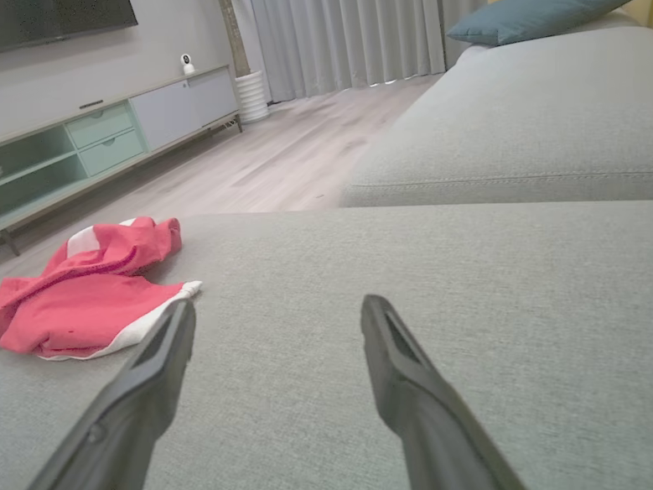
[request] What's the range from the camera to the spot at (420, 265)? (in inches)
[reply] 12 inches
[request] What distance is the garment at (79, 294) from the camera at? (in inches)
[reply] 13 inches
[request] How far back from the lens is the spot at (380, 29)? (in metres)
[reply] 3.58 metres
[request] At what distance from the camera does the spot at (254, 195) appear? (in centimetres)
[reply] 180 centimetres
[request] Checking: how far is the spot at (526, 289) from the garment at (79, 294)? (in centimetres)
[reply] 35 centimetres
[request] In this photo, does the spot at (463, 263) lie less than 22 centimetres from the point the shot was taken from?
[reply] No
